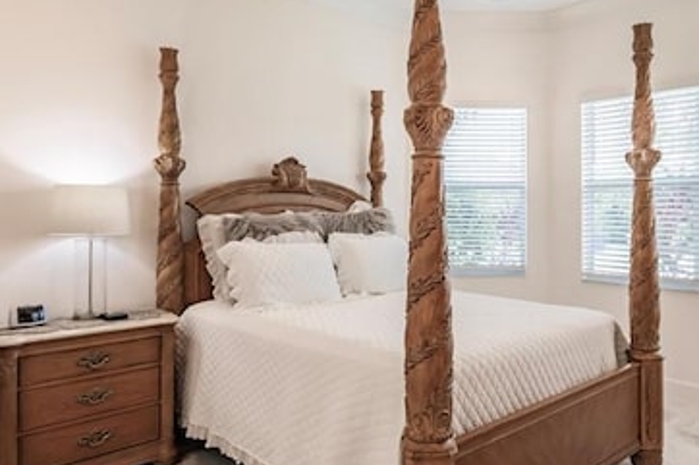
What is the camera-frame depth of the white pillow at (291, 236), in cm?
354.9
